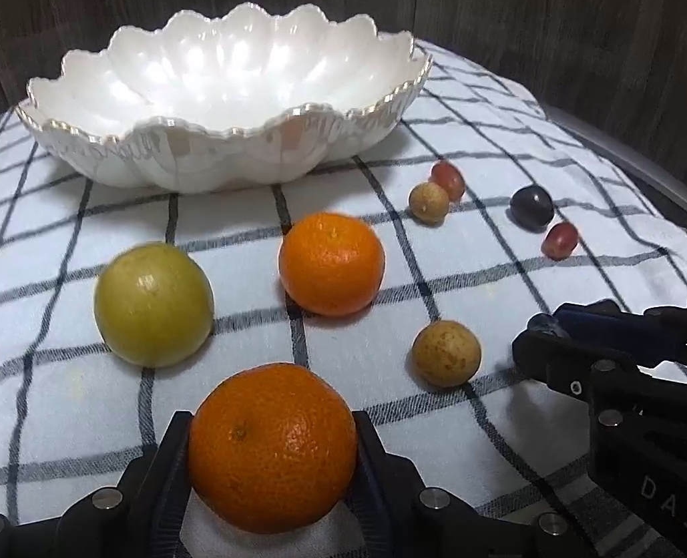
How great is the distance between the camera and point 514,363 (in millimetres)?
169

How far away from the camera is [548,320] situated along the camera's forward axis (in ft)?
0.516

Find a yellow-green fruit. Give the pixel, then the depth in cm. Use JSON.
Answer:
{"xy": [153, 314], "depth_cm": 13.1}

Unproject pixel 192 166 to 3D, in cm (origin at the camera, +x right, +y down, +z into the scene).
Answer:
(-6.8, -5.3, 17.6)

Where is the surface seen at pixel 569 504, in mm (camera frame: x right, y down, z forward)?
(93, 83, 126)

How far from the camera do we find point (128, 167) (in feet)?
0.583

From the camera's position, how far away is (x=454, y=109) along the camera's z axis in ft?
1.102

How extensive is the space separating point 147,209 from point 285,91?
175 mm

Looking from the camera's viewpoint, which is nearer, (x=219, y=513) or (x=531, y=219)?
(x=219, y=513)

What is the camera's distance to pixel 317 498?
0.085m

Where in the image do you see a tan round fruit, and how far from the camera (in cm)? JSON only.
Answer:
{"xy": [446, 354], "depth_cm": 14.6}

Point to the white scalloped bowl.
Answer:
[221,131]

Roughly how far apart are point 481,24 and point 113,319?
60.4 centimetres

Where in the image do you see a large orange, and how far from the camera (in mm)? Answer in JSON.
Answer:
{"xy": [272, 448], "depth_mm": 86}

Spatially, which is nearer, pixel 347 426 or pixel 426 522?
pixel 426 522

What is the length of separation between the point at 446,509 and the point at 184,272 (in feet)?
0.387

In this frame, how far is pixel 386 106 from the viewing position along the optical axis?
0.195 metres

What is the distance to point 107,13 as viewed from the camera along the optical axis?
449 millimetres

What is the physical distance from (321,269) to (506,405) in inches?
3.69

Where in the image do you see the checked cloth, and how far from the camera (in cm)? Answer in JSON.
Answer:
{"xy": [8, 398], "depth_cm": 12.9}

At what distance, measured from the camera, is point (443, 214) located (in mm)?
222

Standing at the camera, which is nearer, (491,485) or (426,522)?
(426,522)
